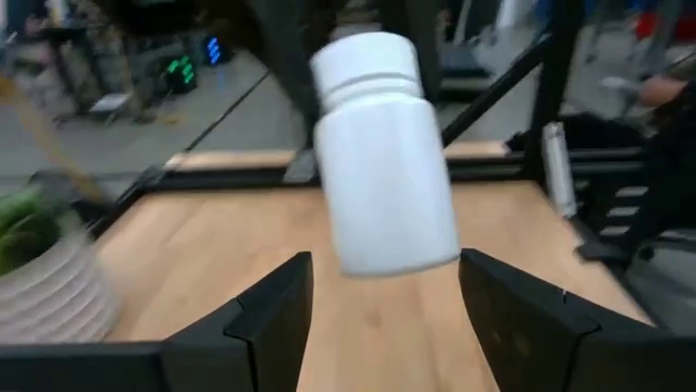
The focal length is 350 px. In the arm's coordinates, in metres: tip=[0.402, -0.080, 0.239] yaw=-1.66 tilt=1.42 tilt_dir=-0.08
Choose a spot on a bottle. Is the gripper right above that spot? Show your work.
Bottle: pixel (386, 154)
Going straight down, the gripper lands at: (383, 261)
Offset right in the picture ~ 0.002 m
Offset up in the picture ~ 0.004 m
Picture right, in the arm's axes = (cos(yaw), sin(yaw)) = (cos(-1.66), sin(-1.66)) = (-0.089, -0.996)
Picture up, in the arm's axes = (-sin(yaw), cos(yaw)) = (0.996, -0.089)
Move = offset right * picture right + offset up * picture up = 0.002 * (-0.089, -0.996) + 0.004 * (0.996, -0.089) = (0.004, -0.002) m
New position = tip + move = (0.402, -0.080) + (0.004, -0.002) = (0.406, -0.082) m
Distance to move = sqrt(0.004**2 + (-0.002)**2) = 0.004 m
Lined up (within 0.02 m)? 0.004 < 0.02, so yes
